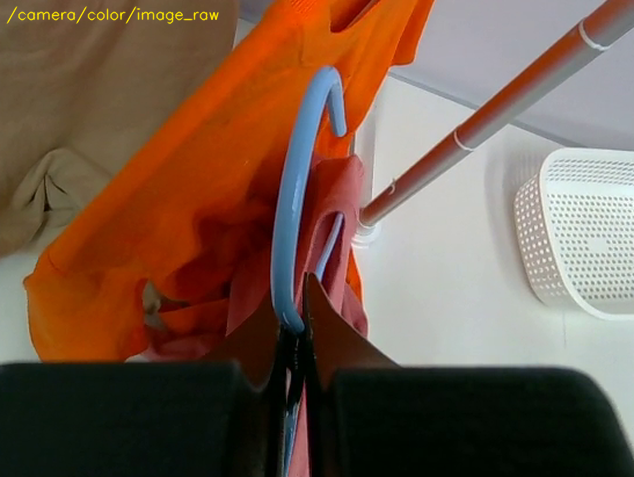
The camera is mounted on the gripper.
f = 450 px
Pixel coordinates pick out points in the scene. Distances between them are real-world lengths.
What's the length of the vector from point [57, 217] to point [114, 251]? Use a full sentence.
A straight line from point [57, 217] to point [114, 251] would be 30.8cm long.
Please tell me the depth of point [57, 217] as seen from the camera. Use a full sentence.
The distance between the lens and point [57, 217] is 44.9cm.
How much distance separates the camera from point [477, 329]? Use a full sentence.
The range from the camera to point [477, 329] is 61.4cm.
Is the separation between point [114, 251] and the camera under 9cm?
nope
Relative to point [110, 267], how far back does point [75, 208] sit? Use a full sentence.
Behind point [110, 267], at a greater camera distance, sits point [75, 208], by 23.0cm.
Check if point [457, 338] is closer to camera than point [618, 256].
yep
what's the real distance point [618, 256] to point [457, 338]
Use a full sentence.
distance from point [618, 256] to point [457, 338] is roughly 33.2cm
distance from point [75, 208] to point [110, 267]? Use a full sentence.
The distance separating point [75, 208] and point [110, 267] is roughly 27.5cm.
